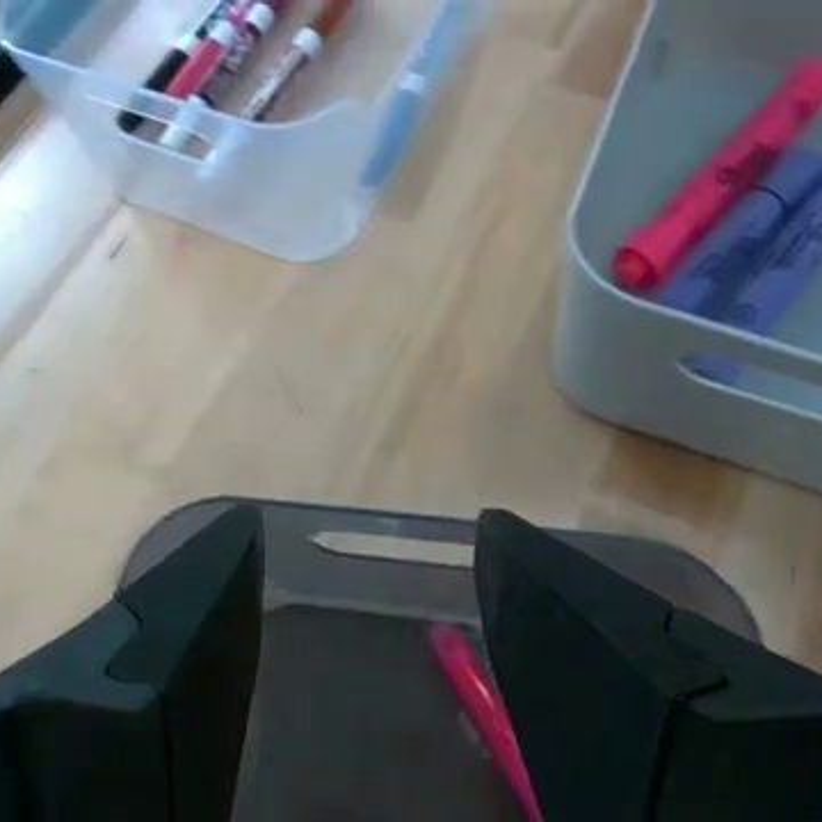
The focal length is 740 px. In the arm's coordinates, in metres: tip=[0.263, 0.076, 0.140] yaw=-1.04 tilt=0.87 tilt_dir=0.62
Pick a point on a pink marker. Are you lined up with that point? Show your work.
Pink marker: at (480, 708)
Spot straight below the gripper: (396, 701)
Gap right in the image: about 0.025 m
Gap up in the image: about -0.003 m
Image right, in the arm's axes = (cos(yaw), sin(yaw)) = (cos(-1.04), sin(-1.04)) = (0.506, -0.862)
Image up, in the arm's axes = (-sin(yaw), cos(yaw)) = (0.862, 0.506)
Move = gap right * image right + gap up * image up = 0.025 * (0.506, -0.862) + (-0.003) * (0.862, 0.506) = (0.010, -0.023) m
New position = tip + move = (0.263, 0.076) + (0.010, -0.023) = (0.273, 0.053) m
Length of the move = sqrt(0.010^2 + (-0.023)^2) = 0.025 m
Lined up (within 0.02 m)? 0.025 >= 0.02, so no
